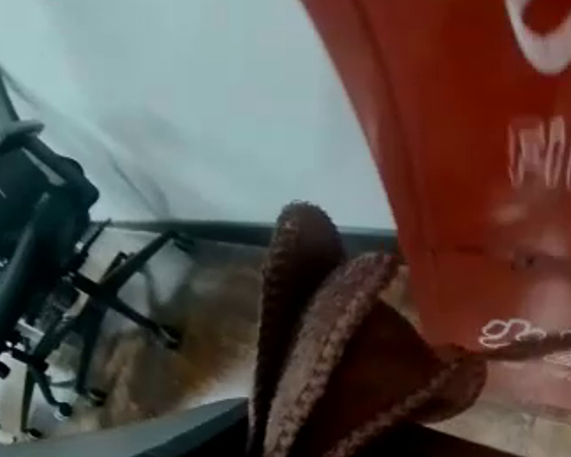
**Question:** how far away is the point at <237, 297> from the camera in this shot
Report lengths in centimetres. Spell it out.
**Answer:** sixty-four centimetres

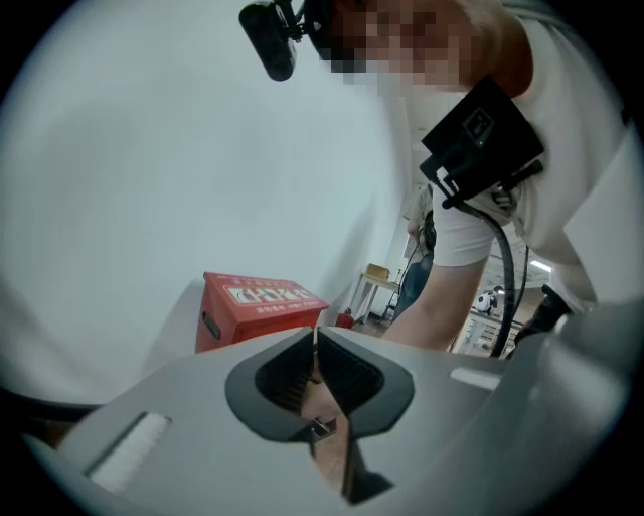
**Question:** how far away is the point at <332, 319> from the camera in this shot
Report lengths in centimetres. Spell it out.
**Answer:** one hundred ten centimetres

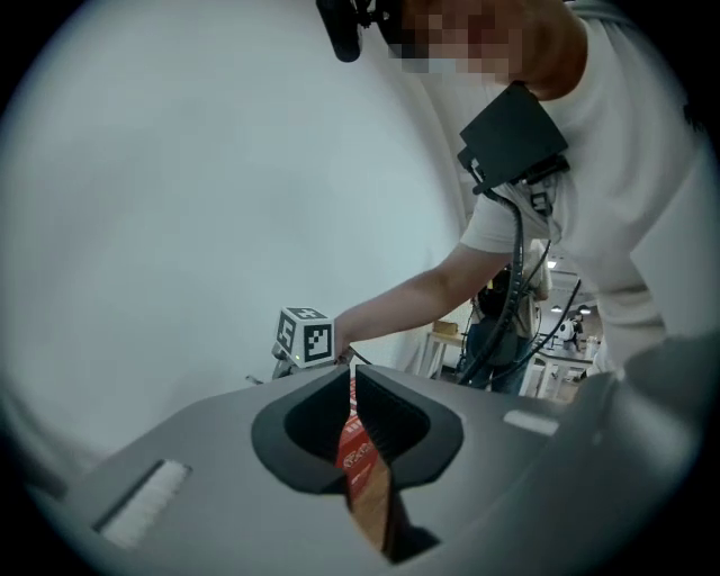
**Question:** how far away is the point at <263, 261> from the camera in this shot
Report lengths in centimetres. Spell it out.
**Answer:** thirty-four centimetres

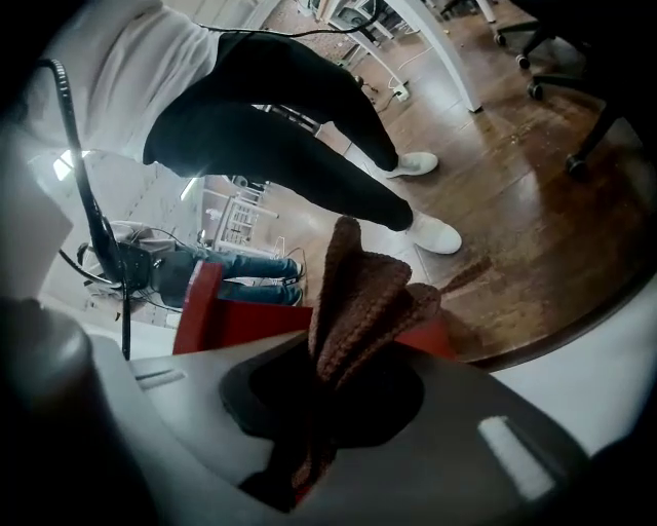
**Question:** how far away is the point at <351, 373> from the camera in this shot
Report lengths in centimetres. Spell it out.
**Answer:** seven centimetres

